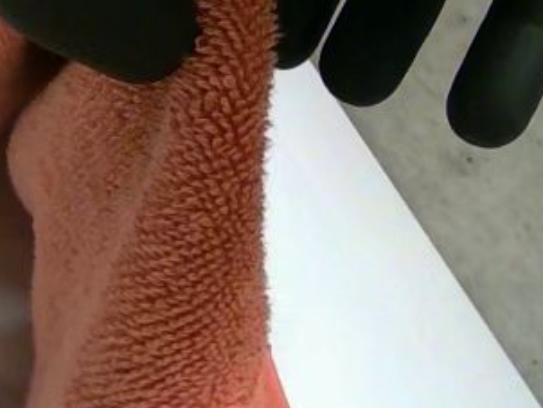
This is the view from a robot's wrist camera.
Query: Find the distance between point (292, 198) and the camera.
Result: 0.529 m
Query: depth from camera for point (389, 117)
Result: 0.716 m
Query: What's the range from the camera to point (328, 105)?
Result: 0.709 m
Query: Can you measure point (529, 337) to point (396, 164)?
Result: 0.203 m
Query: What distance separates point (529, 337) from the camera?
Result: 0.672 m
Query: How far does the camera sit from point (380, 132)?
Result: 0.723 m
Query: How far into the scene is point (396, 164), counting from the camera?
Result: 0.719 m
